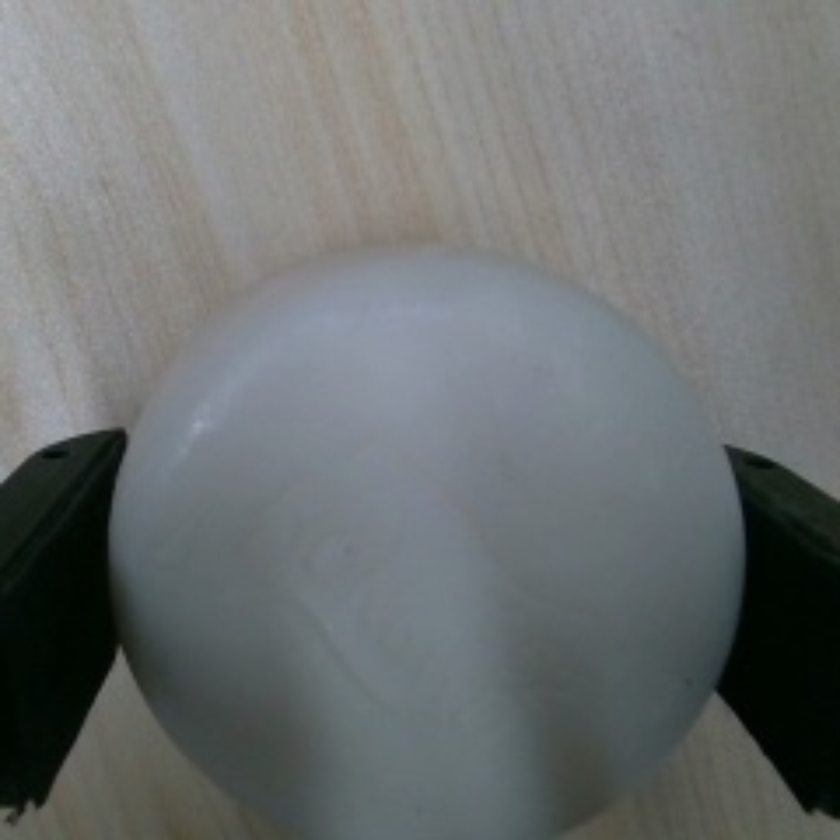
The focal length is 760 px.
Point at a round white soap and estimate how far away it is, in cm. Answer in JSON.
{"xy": [428, 512], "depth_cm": 6.4}
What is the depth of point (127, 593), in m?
0.070
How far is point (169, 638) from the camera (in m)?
0.069
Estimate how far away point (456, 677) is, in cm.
6.6
